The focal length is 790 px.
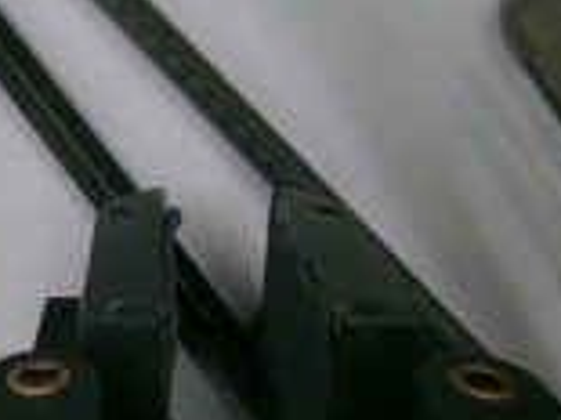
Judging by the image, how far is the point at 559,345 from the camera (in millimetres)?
116

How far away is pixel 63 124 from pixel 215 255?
0.100 feet

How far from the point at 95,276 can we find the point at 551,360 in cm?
6.9

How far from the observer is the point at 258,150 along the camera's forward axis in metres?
0.12

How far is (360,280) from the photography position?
0.08m

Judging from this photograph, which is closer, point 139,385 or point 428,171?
point 139,385

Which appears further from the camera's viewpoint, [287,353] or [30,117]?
[30,117]

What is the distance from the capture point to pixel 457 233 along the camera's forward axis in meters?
0.12

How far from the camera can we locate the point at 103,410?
6.2cm

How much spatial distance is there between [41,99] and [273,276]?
0.169ft

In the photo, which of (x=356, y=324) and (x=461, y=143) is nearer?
(x=356, y=324)

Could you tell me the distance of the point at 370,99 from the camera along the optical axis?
125 millimetres

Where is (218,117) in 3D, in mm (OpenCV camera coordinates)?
(-10, -14, 120)

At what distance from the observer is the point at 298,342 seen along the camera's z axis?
8.0 centimetres

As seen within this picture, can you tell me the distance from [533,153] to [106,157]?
0.209 feet

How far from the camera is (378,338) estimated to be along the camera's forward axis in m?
0.07

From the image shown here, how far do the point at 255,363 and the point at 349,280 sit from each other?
3.6 cm

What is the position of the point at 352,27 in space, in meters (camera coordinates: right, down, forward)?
(0.011, -0.029, 0.129)

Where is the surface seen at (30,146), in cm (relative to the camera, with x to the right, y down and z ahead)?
(-3.8, -1.0, 11.5)

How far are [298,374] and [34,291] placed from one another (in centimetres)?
4.6

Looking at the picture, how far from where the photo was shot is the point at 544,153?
12.6 cm
